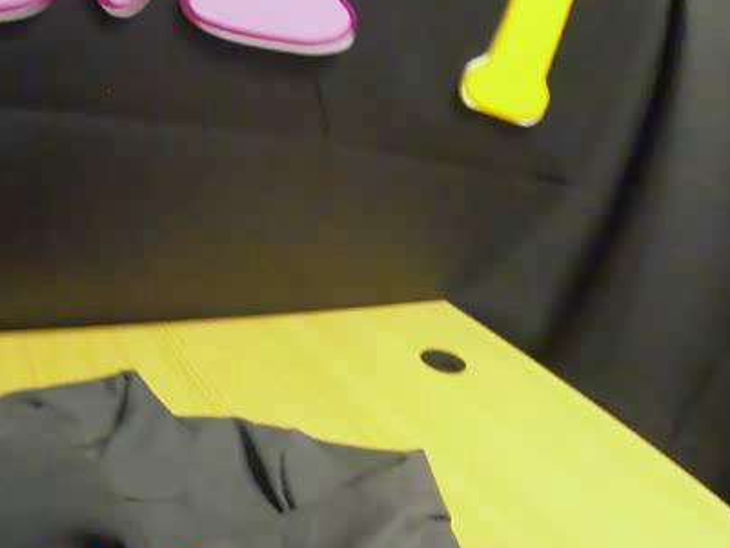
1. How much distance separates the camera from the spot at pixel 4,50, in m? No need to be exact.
0.31
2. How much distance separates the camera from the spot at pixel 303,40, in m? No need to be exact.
0.44
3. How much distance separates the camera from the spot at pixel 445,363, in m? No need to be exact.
0.64
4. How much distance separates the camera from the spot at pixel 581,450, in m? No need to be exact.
0.55
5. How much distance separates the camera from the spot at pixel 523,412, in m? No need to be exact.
0.59
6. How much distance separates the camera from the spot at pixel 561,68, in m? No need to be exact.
0.64
